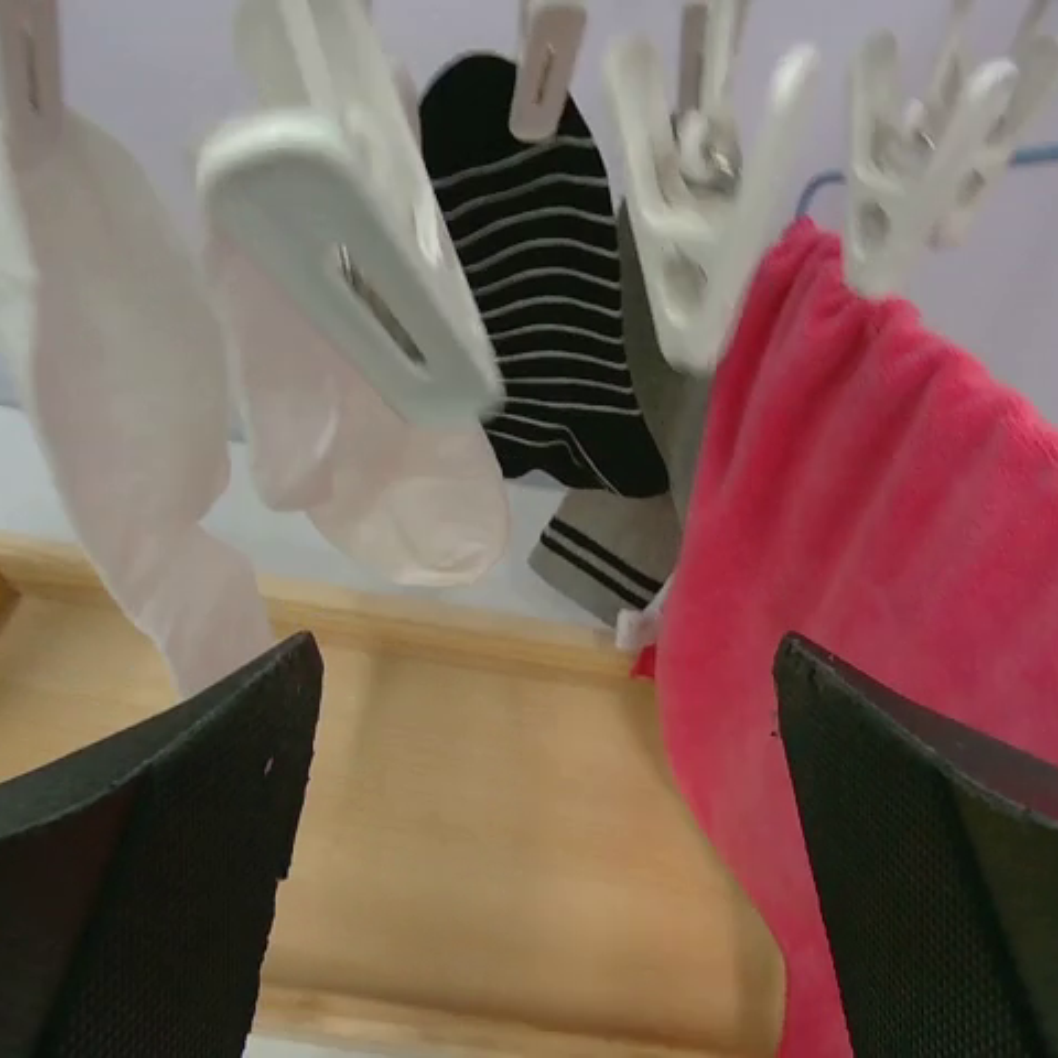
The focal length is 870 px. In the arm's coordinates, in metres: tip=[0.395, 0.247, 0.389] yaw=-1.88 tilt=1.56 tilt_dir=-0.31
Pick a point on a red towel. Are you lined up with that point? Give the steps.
Red towel: at (889, 508)
Spot straight below the gripper: (474, 1019)
Error right in the picture ≈ 0.122 m
Error up in the picture ≈ 0.108 m
Picture right, in the arm's axes = (cos(yaw), sin(yaw)) = (cos(-1.88), sin(-1.88)) = (-0.304, -0.953)
Picture up, in the arm's axes = (-sin(yaw), cos(yaw)) = (0.953, -0.304)
Move = error right * picture right + error up * picture up = 0.122 * (-0.304, -0.953) + 0.108 * (0.953, -0.304) = (0.066, -0.149) m
Target = tip + move = (0.395, 0.247) + (0.066, -0.149) = (0.461, 0.098) m
Length of the move = sqrt(0.066^2 + (-0.149)^2) = 0.163 m
Lined up (within 0.02 m)? 0.163 >= 0.02, so no
